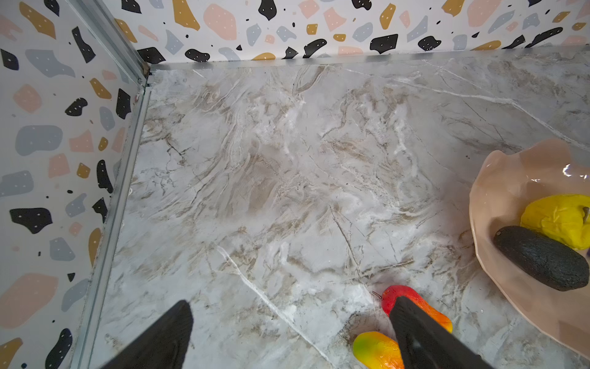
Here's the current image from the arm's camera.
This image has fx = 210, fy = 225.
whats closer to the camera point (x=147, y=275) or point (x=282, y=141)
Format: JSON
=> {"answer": "point (x=147, y=275)"}
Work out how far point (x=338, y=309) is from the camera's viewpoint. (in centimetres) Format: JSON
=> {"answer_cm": 28}
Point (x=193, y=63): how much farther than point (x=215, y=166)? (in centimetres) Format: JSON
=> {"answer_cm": 10}
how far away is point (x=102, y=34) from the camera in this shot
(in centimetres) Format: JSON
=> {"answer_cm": 37}
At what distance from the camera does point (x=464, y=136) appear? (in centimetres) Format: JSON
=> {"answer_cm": 37}
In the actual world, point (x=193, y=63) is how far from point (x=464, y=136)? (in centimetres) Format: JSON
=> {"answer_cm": 55}
